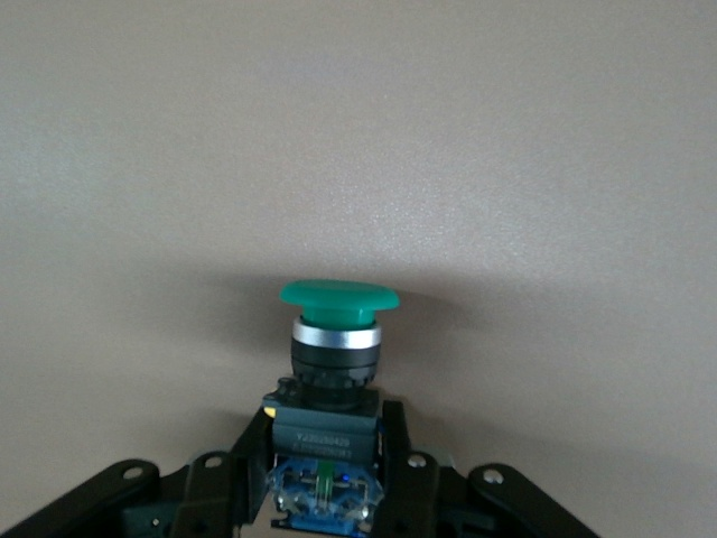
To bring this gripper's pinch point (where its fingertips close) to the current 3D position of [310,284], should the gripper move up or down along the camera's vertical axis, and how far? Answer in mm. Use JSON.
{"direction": "up", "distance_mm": 55}

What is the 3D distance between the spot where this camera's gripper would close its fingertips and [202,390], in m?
0.054

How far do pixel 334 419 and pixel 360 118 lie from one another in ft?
0.352

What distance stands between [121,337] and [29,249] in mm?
53

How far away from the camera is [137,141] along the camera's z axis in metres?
0.171

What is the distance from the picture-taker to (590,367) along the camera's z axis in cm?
15.7

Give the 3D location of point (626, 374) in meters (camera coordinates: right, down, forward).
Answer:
(0.096, 0.038, 0.156)

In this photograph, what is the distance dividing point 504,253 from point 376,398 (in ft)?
0.228

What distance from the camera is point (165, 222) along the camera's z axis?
0.170m

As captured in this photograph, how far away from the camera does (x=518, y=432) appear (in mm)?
159

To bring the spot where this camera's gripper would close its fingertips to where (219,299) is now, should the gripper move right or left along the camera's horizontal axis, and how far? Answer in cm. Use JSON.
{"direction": "left", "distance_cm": 4.5}

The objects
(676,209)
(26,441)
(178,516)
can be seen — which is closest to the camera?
(178,516)

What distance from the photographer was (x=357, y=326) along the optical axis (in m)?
0.136

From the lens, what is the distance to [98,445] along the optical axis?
174 millimetres

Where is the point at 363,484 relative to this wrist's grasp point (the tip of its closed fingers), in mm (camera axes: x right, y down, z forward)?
(11, 6, -31)

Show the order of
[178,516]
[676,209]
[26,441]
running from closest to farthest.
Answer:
1. [178,516]
2. [676,209]
3. [26,441]

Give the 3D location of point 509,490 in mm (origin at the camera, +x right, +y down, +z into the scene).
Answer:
(35, 53, 103)

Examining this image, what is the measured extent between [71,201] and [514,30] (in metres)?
0.184

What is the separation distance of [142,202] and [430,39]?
0.127 metres

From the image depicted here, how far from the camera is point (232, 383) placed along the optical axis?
16.9 centimetres

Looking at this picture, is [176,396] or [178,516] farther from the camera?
[176,396]

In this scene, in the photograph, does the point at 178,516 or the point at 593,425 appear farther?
the point at 593,425

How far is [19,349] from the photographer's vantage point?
177mm

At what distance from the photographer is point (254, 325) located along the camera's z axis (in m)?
0.168

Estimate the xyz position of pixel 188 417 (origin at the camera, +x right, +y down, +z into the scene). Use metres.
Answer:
(-0.068, 0.058, 0.171)

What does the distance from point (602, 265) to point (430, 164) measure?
2.83 inches

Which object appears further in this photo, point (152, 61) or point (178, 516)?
point (152, 61)
